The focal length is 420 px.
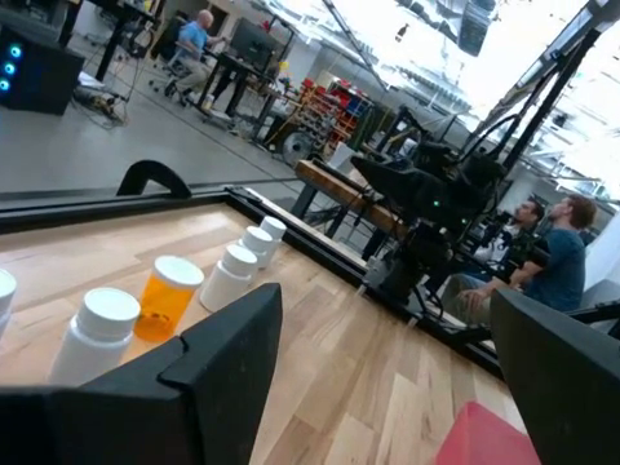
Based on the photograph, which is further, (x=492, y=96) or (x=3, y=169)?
(x=492, y=96)

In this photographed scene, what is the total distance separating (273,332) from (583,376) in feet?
0.211

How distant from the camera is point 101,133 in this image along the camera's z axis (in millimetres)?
3511

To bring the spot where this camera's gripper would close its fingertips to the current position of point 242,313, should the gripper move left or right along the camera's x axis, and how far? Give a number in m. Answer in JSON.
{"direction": "left", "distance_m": 0.036}

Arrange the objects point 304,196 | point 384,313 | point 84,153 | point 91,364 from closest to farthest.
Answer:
1. point 91,364
2. point 384,313
3. point 304,196
4. point 84,153

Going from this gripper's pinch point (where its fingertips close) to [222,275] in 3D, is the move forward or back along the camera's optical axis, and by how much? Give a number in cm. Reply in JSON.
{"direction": "forward", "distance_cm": 35.4}

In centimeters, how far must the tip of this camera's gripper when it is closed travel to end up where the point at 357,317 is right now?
55.5

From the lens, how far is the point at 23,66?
9.699ft

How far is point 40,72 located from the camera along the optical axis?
3.068m

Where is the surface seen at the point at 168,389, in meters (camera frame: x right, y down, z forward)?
(-0.019, 0.022, 0.060)

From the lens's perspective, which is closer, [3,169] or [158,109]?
[3,169]

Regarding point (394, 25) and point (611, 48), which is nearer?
point (611, 48)

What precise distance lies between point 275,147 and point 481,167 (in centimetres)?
436.9

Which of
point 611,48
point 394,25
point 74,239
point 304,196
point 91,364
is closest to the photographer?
point 91,364

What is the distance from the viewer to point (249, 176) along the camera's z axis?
14.192ft

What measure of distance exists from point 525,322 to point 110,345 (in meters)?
0.275

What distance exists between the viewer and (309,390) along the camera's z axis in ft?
1.411

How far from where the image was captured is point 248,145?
15.960 feet

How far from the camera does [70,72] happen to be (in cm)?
325.4

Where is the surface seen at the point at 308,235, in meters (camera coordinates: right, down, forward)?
(-0.002, 0.006, 0.836)

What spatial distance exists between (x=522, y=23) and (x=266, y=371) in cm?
507.4

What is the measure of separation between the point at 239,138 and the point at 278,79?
0.840 m

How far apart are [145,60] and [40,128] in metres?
2.261

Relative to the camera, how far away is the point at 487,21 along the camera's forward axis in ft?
13.898

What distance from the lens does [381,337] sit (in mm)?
626

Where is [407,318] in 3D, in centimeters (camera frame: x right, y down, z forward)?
(17.7, 15.5, 74.1)

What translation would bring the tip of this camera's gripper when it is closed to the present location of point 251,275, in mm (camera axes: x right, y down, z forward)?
(-86, 28, 368)
